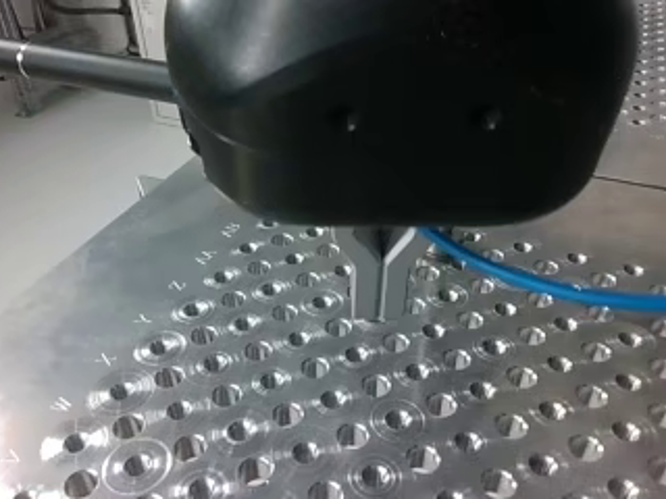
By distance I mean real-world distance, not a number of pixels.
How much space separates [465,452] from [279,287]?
91 millimetres

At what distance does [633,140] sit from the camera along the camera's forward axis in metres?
0.33

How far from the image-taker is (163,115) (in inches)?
77.22

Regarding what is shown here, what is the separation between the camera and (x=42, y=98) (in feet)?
6.97

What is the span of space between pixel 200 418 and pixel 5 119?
216.3 cm

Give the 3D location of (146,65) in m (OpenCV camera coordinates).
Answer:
(-0.143, -0.141, 0.490)

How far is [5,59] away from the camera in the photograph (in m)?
0.53

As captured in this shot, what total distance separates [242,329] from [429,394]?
0.07 meters

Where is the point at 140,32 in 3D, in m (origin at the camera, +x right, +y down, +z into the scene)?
(-0.541, -0.611, 1.797)

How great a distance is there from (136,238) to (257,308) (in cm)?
6.9

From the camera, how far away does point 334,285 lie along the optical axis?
0.760ft

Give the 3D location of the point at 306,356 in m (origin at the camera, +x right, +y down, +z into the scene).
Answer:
(-0.008, 0.035, 0.203)

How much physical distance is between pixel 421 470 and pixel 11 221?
64.47 inches

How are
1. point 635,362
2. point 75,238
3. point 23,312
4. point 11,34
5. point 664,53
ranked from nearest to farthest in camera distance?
point 635,362 → point 23,312 → point 664,53 → point 75,238 → point 11,34

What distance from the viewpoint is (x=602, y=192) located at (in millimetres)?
285

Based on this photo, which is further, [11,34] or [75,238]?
[11,34]

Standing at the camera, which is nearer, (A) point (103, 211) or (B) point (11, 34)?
(A) point (103, 211)

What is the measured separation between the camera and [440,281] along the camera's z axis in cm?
23.4

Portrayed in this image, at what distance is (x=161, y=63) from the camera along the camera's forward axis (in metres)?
0.49

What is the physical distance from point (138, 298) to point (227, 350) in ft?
0.15

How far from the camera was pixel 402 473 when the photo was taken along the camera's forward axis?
167mm

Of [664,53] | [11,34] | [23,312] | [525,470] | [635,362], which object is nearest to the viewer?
[525,470]

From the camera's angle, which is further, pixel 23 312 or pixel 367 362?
pixel 23 312
